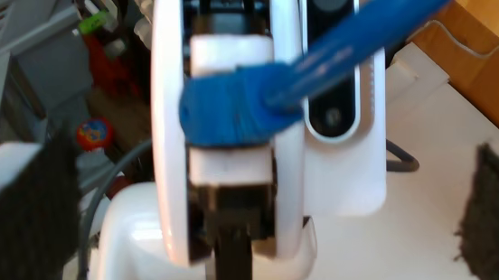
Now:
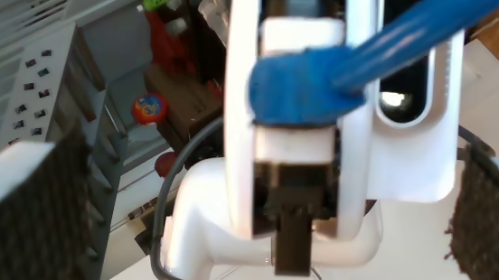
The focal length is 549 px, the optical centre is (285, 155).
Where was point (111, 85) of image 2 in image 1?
[52, 112]
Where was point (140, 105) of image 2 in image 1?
[84, 131]
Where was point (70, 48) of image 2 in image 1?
[6, 78]
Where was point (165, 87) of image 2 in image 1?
[110, 110]
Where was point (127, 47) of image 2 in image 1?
[66, 72]
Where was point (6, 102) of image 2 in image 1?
out of view
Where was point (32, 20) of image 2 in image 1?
out of view
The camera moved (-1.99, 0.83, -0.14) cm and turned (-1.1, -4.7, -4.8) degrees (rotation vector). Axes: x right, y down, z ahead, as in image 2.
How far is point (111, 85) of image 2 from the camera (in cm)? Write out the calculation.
In image 1: (52, 112)
Lens distortion: small
With the camera's turn undone = (52, 112) rotated by (1.1, 4.7, 4.8) degrees = (108, 86)
Disparity in x = 108 − 111 = -3 px, too small to triangulate
Estimated depth ≈ 427.6 cm
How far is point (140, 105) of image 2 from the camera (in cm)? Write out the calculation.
In image 1: (84, 131)
Lens distortion: small
With the camera's turn undone = (84, 131) rotated by (1.1, 4.7, 4.8) degrees = (136, 107)
Disparity in x = 136 − 140 = -4 px, too small to triangulate
Estimated depth ≈ 396.1 cm
